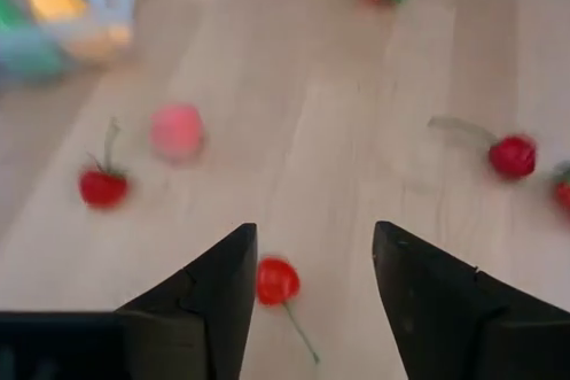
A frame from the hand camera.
What's the end-effector-frame vertical offset between the gripper's line and the cherry seen at [275, 279]? Answer in mm.
Down: 55 millimeters.
Robot self-check: advance 100 millimeters in gripper direction; still short of the cherry seen at [275, 279]?
No.
How much do the fingers need to go left or right to get in line with the cherry seen at [275, 279]? Answer in mm.
Left: 9 millimeters.
